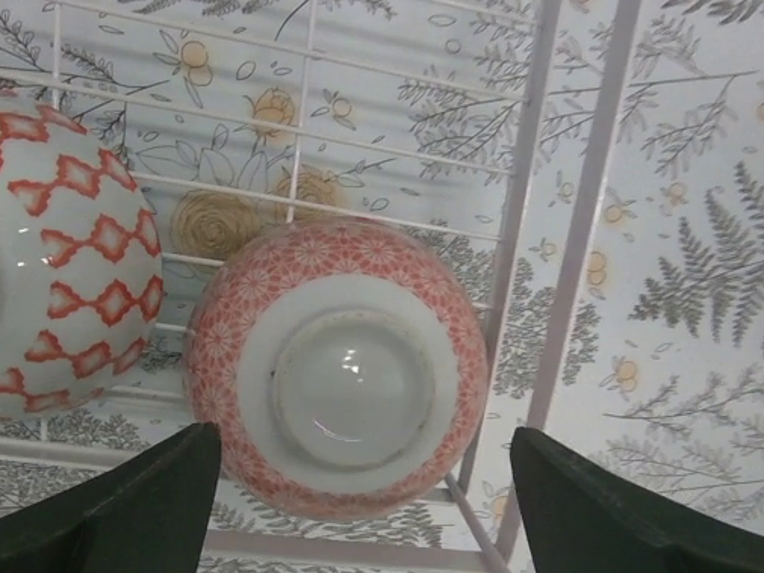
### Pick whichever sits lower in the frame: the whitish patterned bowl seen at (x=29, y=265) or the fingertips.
the fingertips

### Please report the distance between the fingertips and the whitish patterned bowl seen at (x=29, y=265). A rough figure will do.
11 cm

